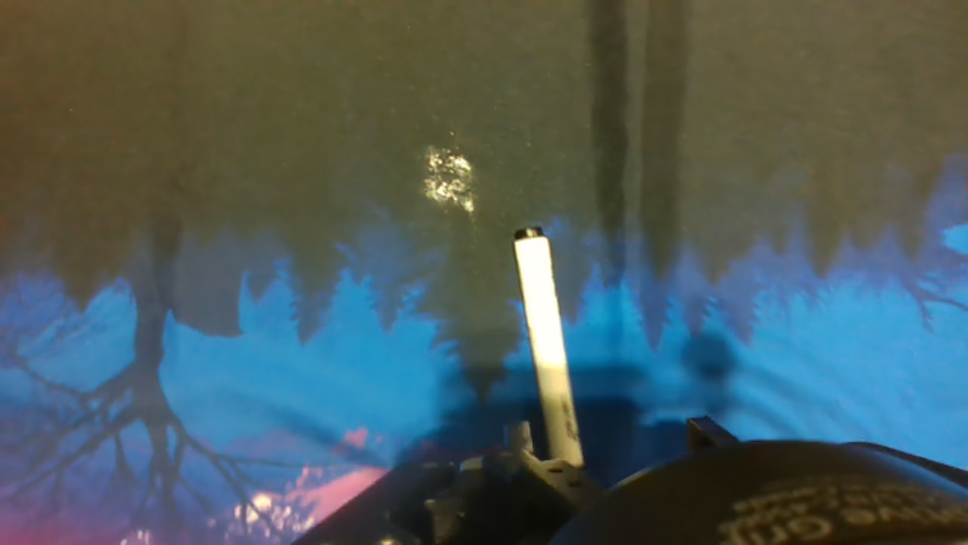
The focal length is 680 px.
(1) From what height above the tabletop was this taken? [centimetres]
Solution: 33 cm.
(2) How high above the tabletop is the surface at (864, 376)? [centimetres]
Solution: 0 cm.
